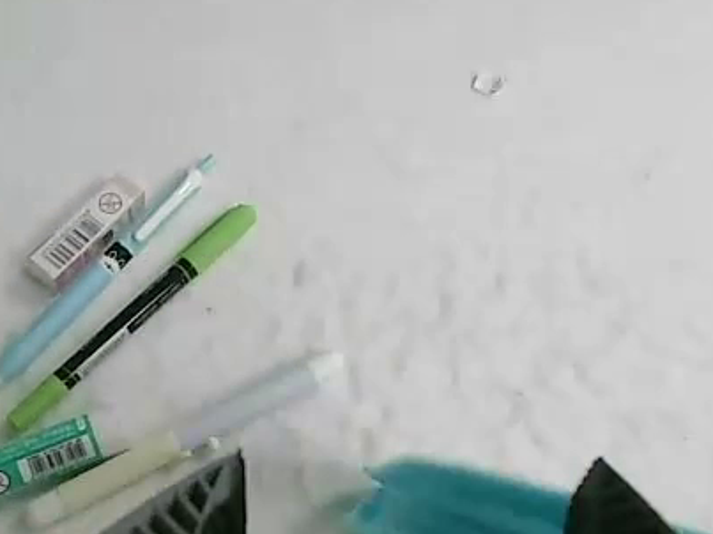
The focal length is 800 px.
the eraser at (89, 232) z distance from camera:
14 inches
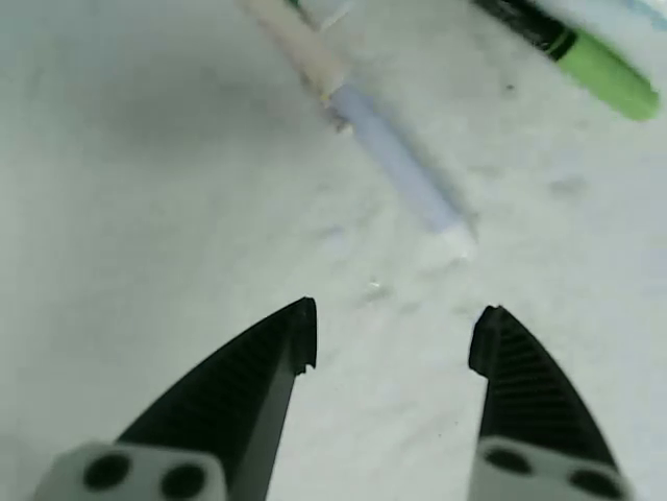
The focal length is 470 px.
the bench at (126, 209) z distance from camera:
7 inches
